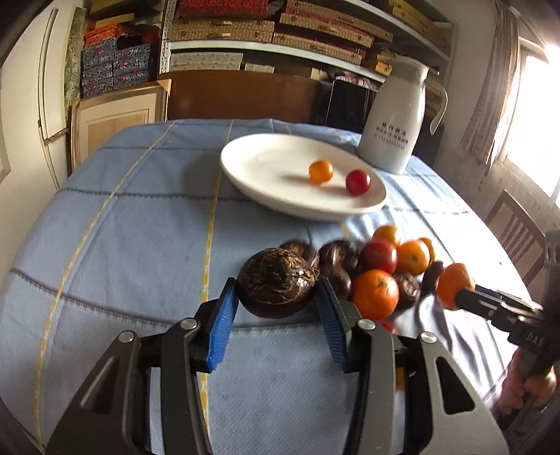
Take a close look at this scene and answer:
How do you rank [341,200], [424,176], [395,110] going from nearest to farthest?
1. [341,200]
2. [395,110]
3. [424,176]

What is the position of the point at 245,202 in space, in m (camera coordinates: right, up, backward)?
(-0.040, 0.035, -0.267)

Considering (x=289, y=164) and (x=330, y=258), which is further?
(x=289, y=164)

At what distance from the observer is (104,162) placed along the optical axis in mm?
295

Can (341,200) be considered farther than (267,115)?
No

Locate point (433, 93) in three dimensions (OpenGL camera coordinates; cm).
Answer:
(111.2, 97.4, -98.2)

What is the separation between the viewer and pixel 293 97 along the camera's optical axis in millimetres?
1018

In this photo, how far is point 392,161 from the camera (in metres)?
0.44

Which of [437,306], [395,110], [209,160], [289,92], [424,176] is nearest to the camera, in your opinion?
[437,306]

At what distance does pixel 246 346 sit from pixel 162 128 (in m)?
0.54

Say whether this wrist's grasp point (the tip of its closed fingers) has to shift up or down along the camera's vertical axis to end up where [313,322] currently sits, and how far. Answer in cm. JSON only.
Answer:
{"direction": "down", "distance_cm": 4.1}

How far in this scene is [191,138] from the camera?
409mm

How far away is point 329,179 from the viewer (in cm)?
31.6

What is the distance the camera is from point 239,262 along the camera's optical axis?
0.20m

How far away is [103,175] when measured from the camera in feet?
0.87

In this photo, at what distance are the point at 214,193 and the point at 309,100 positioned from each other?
105.7 centimetres

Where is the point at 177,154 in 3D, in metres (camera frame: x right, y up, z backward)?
(-0.181, 0.137, -0.344)

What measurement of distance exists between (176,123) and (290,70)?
0.86 metres

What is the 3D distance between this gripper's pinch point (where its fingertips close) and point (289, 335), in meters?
0.05

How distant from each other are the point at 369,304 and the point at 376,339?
9.6 cm

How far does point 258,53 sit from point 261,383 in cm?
132.2

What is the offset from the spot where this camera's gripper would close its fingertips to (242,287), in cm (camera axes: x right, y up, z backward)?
(-1.8, 0.5, 2.0)

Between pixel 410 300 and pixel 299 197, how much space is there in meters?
0.19

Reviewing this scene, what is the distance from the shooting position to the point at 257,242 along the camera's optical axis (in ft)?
0.72

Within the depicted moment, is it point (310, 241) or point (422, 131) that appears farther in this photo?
point (422, 131)

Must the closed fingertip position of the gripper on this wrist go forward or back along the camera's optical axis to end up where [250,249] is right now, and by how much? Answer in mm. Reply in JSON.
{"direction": "forward", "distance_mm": 81}

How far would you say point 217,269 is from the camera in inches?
7.39
